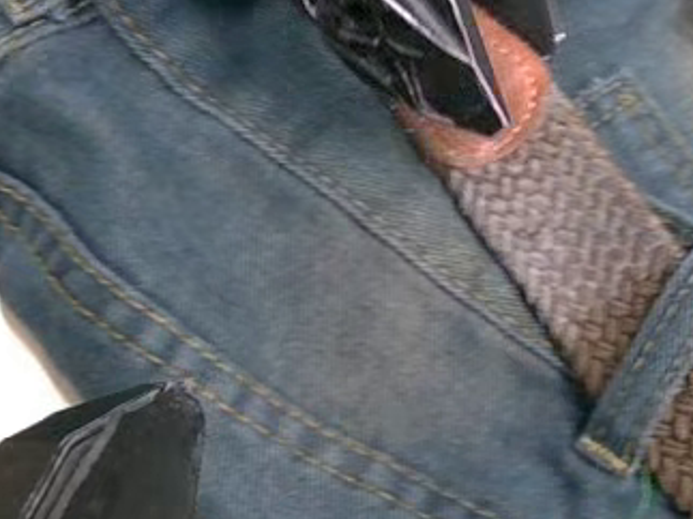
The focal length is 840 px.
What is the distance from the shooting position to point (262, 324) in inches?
7.76

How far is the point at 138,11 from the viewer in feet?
0.707

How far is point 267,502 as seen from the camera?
188 mm

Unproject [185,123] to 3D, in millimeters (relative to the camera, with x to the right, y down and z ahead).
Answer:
(-38, -33, 210)

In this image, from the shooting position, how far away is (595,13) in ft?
0.730

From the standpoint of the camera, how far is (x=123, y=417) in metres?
0.081

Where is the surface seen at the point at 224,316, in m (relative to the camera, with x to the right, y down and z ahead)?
(-0.028, 0.013, 0.197)

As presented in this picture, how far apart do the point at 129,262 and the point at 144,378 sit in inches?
1.07

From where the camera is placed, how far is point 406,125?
20.2cm

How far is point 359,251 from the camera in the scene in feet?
0.664

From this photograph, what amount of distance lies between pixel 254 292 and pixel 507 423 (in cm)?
6.7

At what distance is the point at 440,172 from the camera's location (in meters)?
0.206

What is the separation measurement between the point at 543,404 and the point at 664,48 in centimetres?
10.3

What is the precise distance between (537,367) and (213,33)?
11.5 cm

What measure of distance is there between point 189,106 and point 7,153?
0.143ft

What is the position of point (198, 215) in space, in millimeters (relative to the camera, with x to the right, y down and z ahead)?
(-35, -10, 203)

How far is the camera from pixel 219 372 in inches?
7.64

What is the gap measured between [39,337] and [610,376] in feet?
0.440
